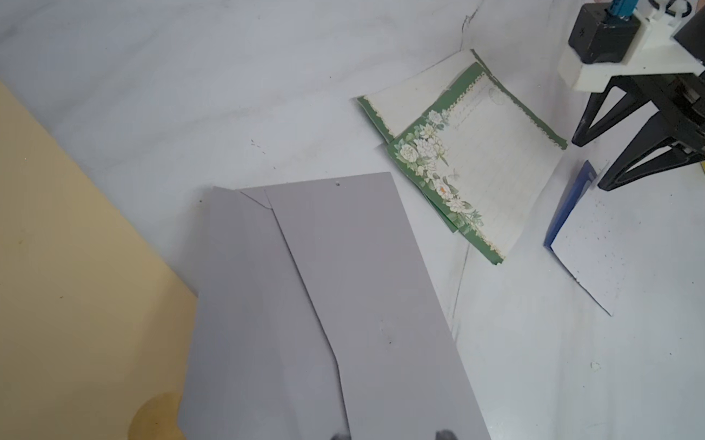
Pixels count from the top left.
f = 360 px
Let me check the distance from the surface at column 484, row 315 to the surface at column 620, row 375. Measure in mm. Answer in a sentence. The real-world distance between the surface at column 484, row 315 and the surface at column 620, row 375 is approximately 135 mm.
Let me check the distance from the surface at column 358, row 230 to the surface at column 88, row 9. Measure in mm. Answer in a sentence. The real-world distance between the surface at column 358, row 230 and the surface at column 88, row 9 is approximately 214 mm.
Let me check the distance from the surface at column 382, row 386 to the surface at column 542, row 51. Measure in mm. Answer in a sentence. The real-world distance between the surface at column 382, row 386 and the surface at column 542, row 51 is approximately 413 mm.
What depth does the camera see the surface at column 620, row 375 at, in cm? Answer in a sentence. The surface at column 620, row 375 lies at roughly 26.5 cm from the camera.
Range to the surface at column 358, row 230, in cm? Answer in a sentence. The surface at column 358, row 230 has a depth from the camera of 25.1 cm.
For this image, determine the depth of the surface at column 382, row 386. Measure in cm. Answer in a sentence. The depth of the surface at column 382, row 386 is 21.1 cm.
